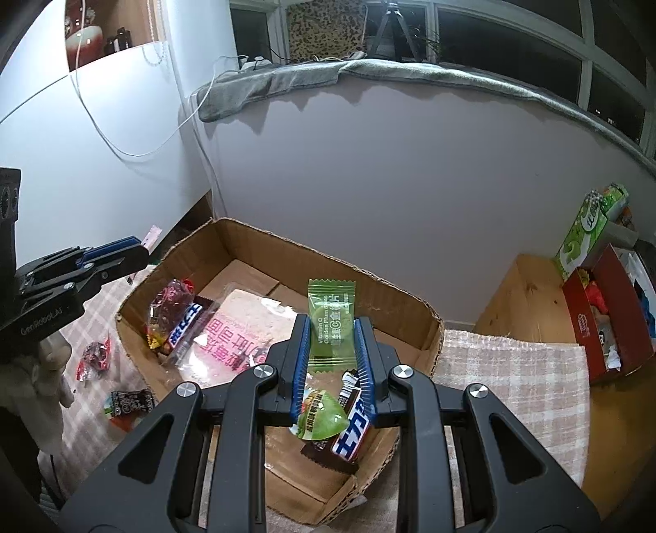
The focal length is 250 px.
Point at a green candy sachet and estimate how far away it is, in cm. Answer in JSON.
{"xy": [330, 324], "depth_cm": 11.9}
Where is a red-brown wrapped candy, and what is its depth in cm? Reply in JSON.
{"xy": [172, 303], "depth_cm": 20.6}
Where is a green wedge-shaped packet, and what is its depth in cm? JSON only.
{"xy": [322, 415], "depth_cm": 14.5}
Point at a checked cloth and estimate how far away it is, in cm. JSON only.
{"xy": [513, 369], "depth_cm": 17.2}
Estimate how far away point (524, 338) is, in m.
0.45
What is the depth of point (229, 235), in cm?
27.3
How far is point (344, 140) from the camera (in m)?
0.52
